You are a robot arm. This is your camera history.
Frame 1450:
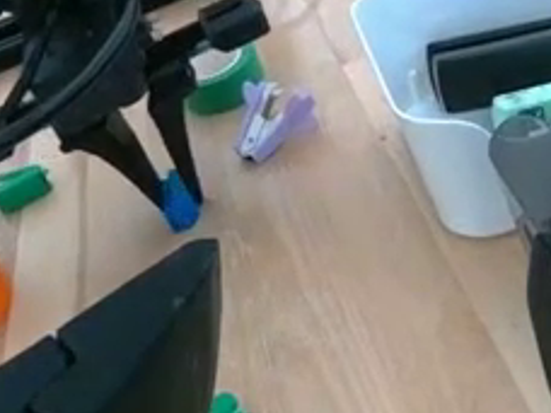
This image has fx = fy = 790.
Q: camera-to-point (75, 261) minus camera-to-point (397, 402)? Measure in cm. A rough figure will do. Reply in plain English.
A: Roughly 14 centimetres.
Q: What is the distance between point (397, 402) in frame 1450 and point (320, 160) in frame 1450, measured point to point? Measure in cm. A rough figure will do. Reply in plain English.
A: About 17 centimetres, straight-line.
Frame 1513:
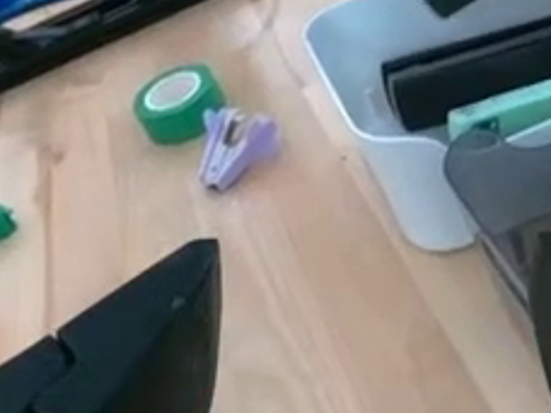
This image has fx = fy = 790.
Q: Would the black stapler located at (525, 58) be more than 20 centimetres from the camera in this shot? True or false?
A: true
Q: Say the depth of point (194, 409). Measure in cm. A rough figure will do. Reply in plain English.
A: About 9 centimetres.
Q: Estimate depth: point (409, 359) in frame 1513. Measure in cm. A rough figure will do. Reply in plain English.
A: Maybe 34 centimetres.
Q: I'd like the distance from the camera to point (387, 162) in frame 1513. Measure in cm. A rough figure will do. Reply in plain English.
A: That's 34 centimetres.
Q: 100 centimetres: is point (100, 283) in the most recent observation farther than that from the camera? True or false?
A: false
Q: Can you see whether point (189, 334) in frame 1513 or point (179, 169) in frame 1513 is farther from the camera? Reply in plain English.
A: My answer is point (179, 169) in frame 1513.
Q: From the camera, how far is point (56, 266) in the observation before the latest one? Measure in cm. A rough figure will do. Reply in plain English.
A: 47 centimetres.
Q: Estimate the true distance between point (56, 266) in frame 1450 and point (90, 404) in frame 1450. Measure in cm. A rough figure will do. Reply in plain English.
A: Just about 42 centimetres.
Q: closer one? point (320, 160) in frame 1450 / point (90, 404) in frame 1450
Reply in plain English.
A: Point (90, 404) in frame 1450.
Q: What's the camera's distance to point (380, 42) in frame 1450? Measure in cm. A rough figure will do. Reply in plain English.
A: Somewhere near 43 centimetres.
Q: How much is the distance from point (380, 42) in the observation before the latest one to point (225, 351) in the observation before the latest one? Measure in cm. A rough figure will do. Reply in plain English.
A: Looks like 19 centimetres.
